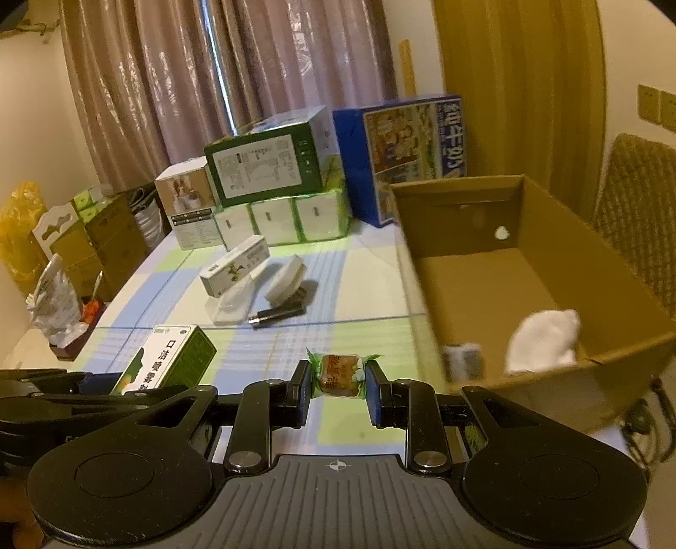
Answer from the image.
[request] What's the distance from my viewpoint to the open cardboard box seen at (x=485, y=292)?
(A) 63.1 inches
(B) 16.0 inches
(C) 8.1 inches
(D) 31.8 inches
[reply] (B) 16.0 inches
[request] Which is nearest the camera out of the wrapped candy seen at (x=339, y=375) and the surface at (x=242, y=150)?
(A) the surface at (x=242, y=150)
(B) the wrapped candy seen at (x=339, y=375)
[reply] (B) the wrapped candy seen at (x=339, y=375)
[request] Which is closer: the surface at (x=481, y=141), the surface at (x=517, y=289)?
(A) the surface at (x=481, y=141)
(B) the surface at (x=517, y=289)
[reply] (B) the surface at (x=517, y=289)
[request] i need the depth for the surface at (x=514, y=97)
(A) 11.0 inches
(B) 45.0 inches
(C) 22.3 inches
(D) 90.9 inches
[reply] (C) 22.3 inches
